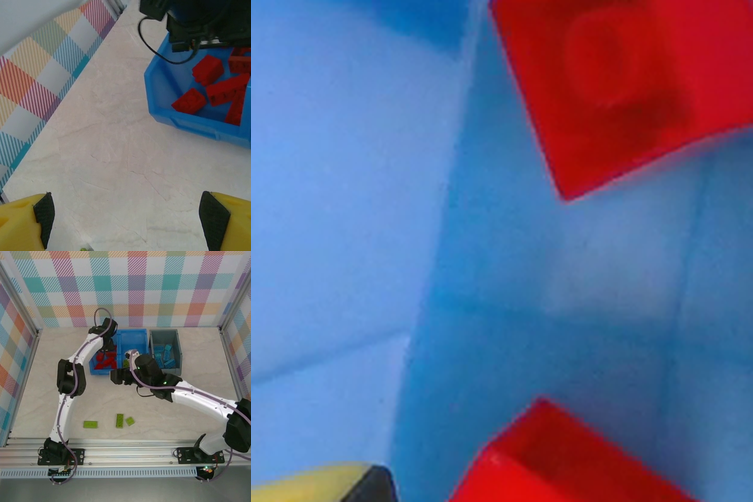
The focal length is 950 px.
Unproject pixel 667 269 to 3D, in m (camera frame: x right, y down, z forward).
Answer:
(0.026, 0.003, 0.148)

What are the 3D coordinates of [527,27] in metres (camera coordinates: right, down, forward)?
(0.003, -0.031, 0.129)

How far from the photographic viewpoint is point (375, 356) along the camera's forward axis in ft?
0.487

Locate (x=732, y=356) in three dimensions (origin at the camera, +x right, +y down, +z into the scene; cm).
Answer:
(3.6, 1.6, 14.6)

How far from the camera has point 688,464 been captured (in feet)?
0.488

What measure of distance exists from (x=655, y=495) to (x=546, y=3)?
0.072m

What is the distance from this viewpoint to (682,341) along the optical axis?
0.148 meters

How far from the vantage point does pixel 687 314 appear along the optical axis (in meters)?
0.147

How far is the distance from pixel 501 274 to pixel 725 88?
54 millimetres

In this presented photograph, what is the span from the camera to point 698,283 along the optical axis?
0.481 ft

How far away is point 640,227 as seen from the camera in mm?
148

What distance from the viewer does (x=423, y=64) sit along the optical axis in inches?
5.57

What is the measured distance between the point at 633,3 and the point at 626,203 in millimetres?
42

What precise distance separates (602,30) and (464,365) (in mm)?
63

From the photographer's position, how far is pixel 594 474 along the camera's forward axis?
13.5 cm

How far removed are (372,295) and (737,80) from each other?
6.2 centimetres

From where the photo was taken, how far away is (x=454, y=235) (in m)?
0.157
